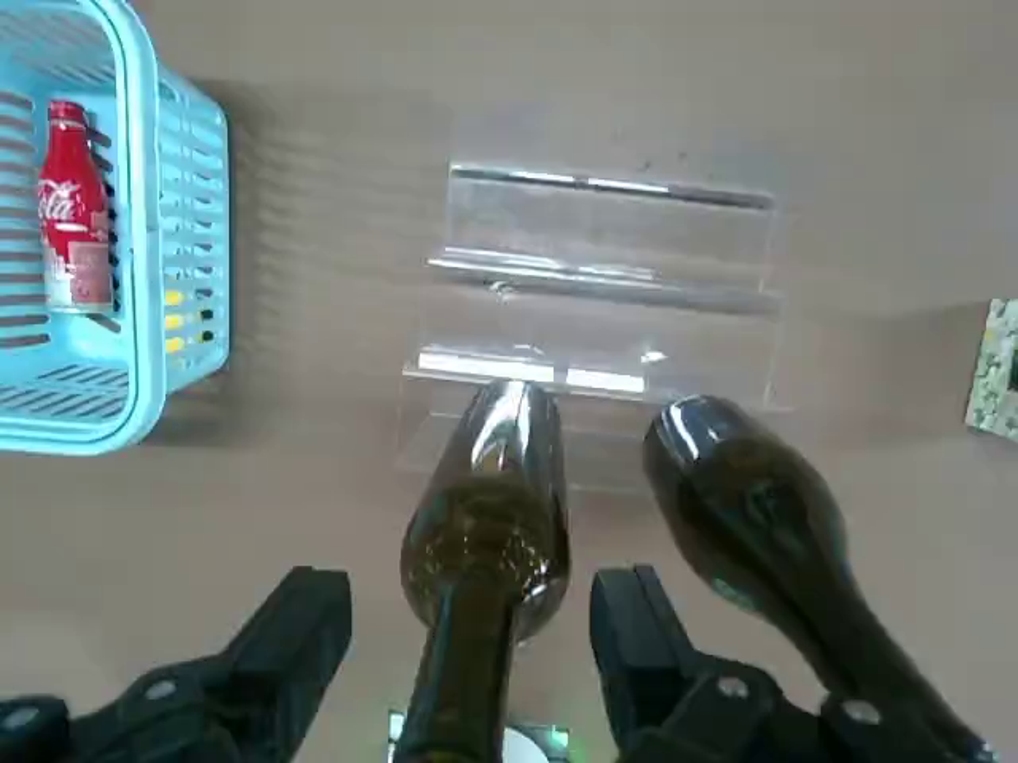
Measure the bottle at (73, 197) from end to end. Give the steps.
Physical size: about 18.4 cm
Opposite edges: (69, 101), (78, 313)
Size in pixels = sqrt((78 - 69)^2 + (313 - 101)^2) = 212 px
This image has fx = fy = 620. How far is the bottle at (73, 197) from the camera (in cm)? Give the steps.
Depth = focal length * physical size / size in pixels = 620 * 18.4 / 212 = 53.8 cm
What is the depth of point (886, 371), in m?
0.576
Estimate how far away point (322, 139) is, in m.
0.560
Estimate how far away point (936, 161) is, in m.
0.538
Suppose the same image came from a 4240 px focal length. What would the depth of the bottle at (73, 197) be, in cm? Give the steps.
Depth = focal length * physical size / size in pixels = 4240 * 18.4 / 212 = 368.0 cm
